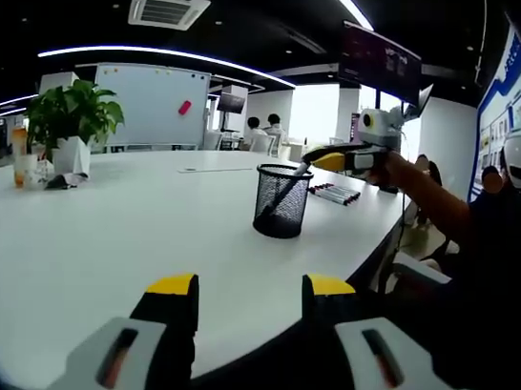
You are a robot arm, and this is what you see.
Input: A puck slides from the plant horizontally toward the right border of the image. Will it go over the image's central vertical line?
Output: Yes.
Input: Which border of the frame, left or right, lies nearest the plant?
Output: Left.
